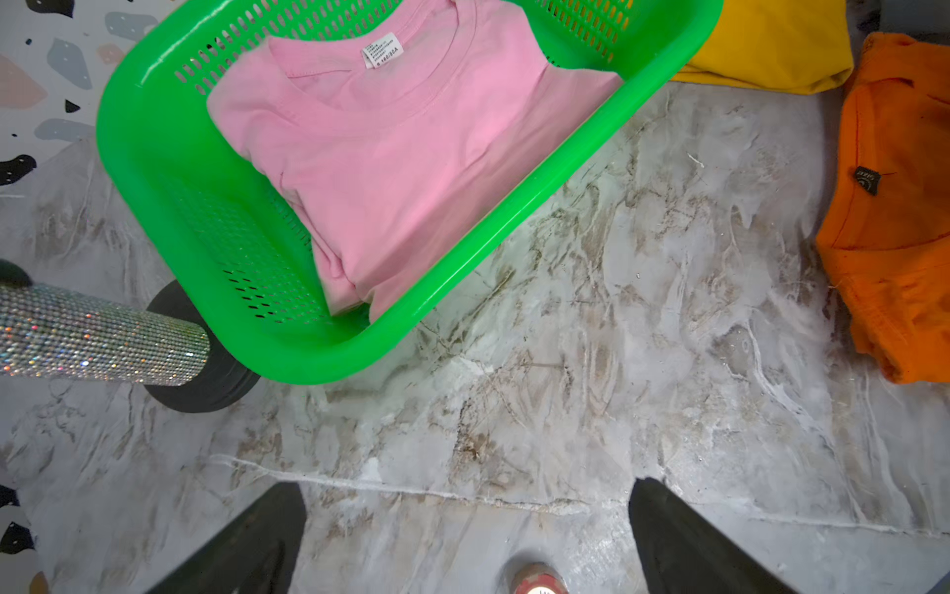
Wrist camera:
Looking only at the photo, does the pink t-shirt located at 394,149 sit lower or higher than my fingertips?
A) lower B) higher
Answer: B) higher
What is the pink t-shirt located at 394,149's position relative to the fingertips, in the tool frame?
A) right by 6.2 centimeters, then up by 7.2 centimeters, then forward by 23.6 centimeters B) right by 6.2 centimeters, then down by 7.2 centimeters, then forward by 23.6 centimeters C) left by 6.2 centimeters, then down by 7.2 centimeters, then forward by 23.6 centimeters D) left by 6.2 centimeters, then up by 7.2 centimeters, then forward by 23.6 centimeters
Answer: D) left by 6.2 centimeters, then up by 7.2 centimeters, then forward by 23.6 centimeters
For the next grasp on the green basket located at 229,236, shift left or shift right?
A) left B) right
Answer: A) left
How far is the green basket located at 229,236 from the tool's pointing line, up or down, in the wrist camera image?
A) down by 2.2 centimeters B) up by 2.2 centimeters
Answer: B) up by 2.2 centimeters
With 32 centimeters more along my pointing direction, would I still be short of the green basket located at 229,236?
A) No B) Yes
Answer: A) No
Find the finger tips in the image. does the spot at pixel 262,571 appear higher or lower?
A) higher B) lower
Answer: B) lower
